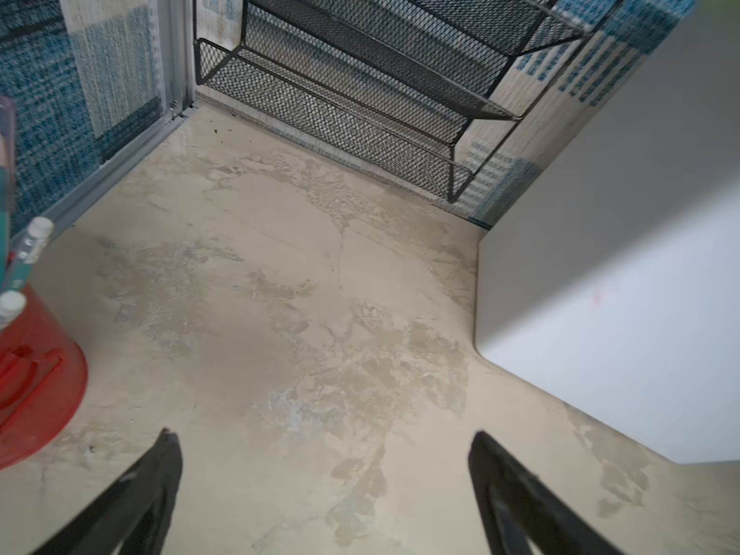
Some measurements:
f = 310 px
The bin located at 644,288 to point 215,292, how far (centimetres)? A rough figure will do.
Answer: 35 centimetres
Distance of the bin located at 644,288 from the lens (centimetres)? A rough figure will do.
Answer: 26 centimetres
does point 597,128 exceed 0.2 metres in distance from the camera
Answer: yep
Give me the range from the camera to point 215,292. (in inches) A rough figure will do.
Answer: 11 inches
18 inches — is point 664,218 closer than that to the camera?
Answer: yep
